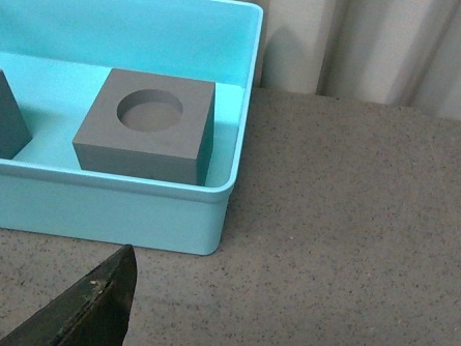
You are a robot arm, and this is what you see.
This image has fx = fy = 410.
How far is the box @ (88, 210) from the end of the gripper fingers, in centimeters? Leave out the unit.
22.6

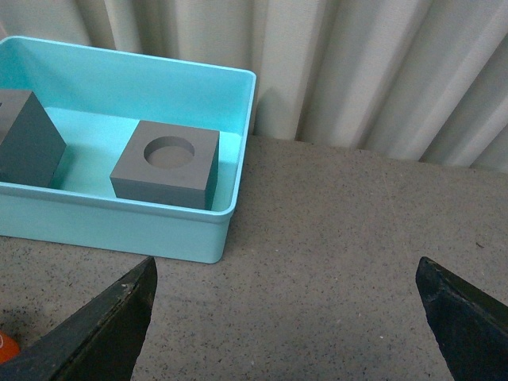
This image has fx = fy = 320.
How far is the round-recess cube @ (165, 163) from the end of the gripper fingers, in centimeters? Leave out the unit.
25.1

